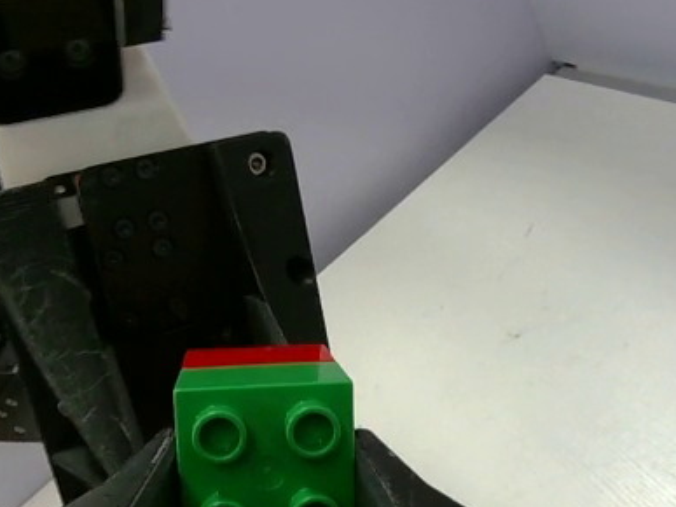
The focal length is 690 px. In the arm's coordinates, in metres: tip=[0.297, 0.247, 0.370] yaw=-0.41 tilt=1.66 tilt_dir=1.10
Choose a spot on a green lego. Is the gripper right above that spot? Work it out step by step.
Green lego: pixel (264, 430)
Going straight down, the gripper lands at: (264, 441)
Gap right in the image ≈ 0.012 m
Gap up in the image ≈ -0.015 m
Image right, in the arm's axes = (cos(yaw), sin(yaw)) = (cos(-0.41), sin(-0.41)) = (0.917, -0.399)
Image up, in the arm's axes = (-sin(yaw), cos(yaw)) = (0.399, 0.917)
Move = gap right × image right + gap up × image up = 0.012 × (0.917, -0.399) + (-0.015) × (0.399, 0.917) = (0.005, -0.019) m
New position = tip + move = (0.297, 0.247) + (0.005, -0.019) = (0.302, 0.228) m
Length of the move = √(0.005² + (-0.019)²) = 0.01965 m
Lined up (within 0.02 m)? 0.01965 < 0.02, so yes
